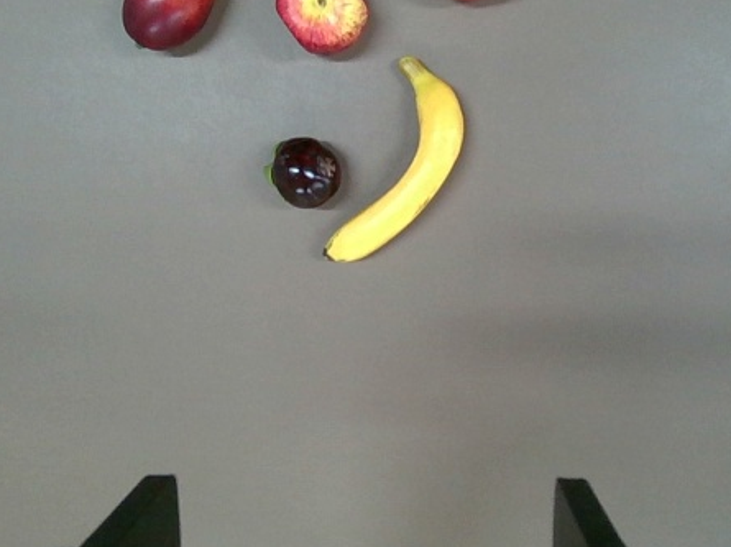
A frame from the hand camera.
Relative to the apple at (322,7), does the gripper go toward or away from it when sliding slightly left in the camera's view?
toward
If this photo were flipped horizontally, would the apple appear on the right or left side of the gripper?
right
